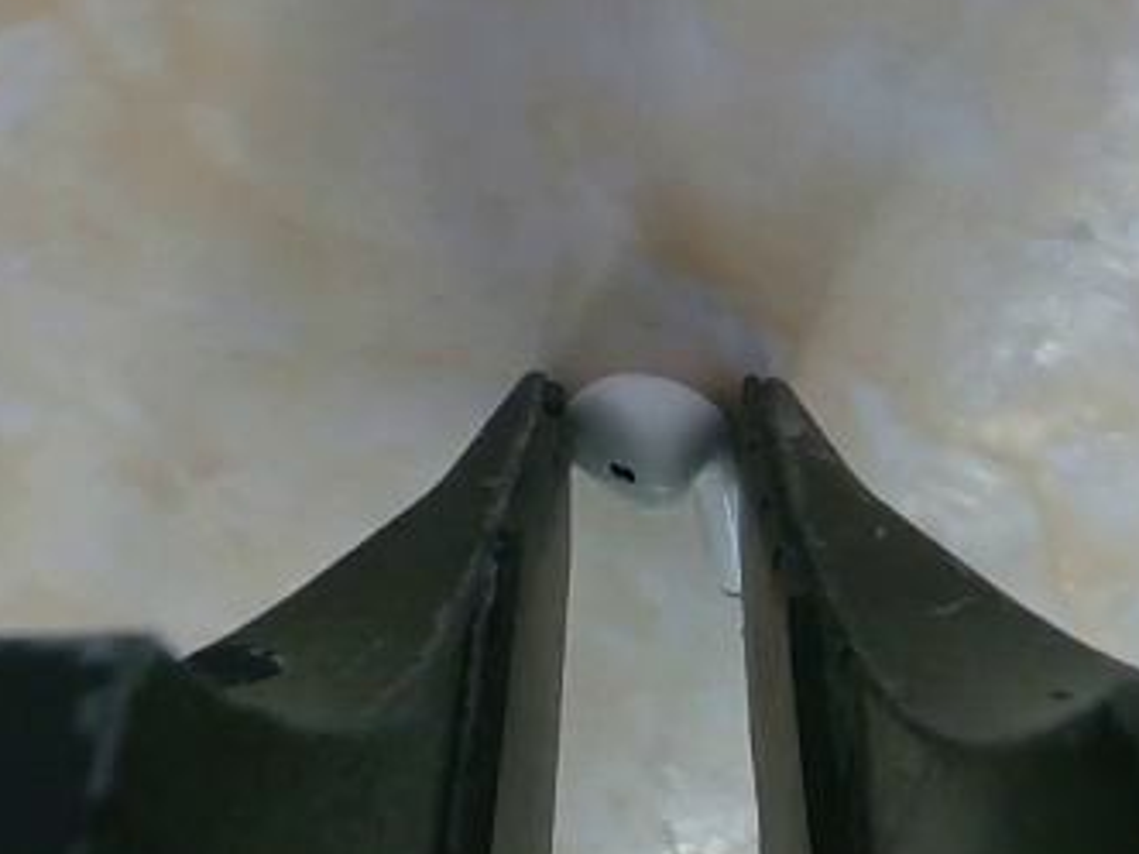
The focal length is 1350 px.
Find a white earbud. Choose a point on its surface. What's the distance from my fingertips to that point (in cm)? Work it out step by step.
Where the fingertips would meet: pixel (660, 415), depth ≈ 14.9 cm
White earbud: pixel (653, 437), depth ≈ 15.2 cm
Forward = object depth - fingertip depth = 15.2 - 14.9 = 0.3 cm
Right of the fingertips ≈ -0.1 cm
Down from the fingertips ≈ 0.3 cm
Straight-line distance = √(forward² + right² + down²) = √(0.3² + (-0.1)² + 0.3²) = 0.4 cm
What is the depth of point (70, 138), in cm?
14.2
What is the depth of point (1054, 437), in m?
0.152
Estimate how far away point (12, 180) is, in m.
0.144
